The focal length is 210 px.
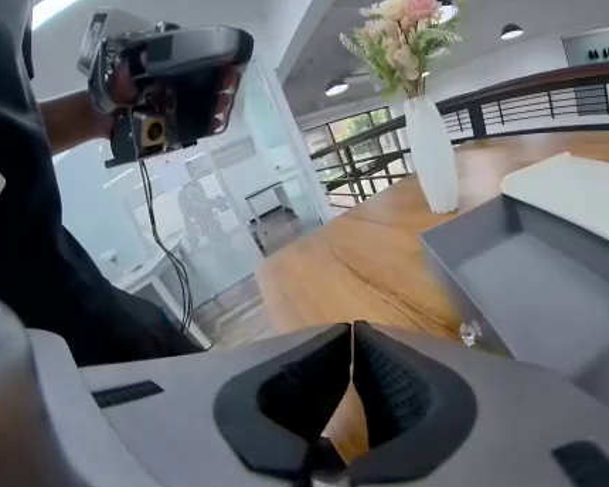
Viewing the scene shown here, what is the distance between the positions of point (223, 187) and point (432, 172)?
96.56 inches

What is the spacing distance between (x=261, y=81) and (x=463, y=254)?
291.2 cm

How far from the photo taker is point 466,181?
420 millimetres

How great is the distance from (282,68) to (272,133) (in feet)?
2.82

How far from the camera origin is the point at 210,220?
7.974 ft

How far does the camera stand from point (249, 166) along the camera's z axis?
135.35 inches

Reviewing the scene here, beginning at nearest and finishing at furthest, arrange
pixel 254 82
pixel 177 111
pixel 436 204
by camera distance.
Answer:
pixel 177 111, pixel 436 204, pixel 254 82

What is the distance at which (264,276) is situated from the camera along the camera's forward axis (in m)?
0.51

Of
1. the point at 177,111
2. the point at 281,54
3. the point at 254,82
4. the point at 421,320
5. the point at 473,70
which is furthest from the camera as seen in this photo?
the point at 473,70

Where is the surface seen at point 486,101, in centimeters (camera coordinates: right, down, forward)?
(77.1, -61.6, 58.8)

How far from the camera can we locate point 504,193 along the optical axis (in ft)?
0.58

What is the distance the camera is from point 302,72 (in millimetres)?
3862

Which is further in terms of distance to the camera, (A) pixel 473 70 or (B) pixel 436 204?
(A) pixel 473 70

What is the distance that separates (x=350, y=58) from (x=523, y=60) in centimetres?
393.5

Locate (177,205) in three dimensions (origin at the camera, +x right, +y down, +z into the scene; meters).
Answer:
(-1.421, -0.381, 2.273)

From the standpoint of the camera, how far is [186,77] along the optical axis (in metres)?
0.13

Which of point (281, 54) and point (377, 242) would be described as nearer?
point (377, 242)

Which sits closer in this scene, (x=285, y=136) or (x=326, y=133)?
(x=285, y=136)

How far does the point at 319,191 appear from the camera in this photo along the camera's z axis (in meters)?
2.73

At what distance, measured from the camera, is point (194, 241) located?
95.46 inches

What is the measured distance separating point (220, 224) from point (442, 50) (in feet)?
8.48

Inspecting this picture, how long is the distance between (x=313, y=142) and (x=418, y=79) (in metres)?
5.14

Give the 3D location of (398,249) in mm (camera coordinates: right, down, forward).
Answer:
(160, 14, 342)
